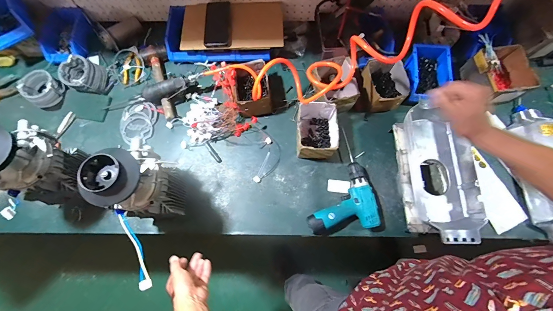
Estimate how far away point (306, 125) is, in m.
0.717
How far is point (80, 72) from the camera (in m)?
0.805
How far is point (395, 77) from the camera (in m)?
0.766
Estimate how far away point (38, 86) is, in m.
0.798
